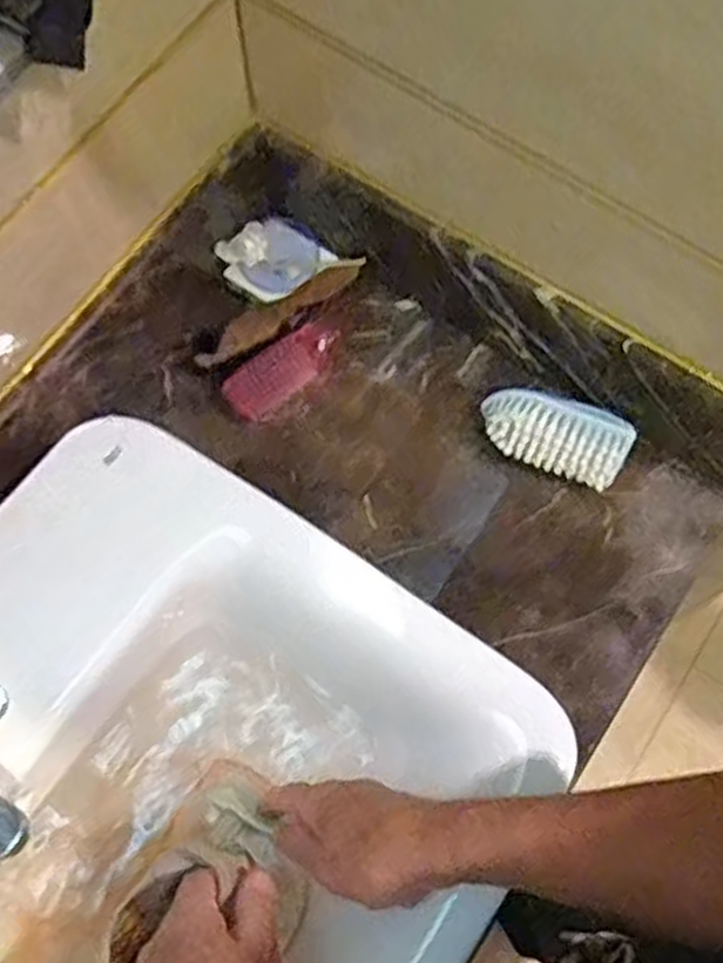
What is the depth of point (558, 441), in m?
0.718
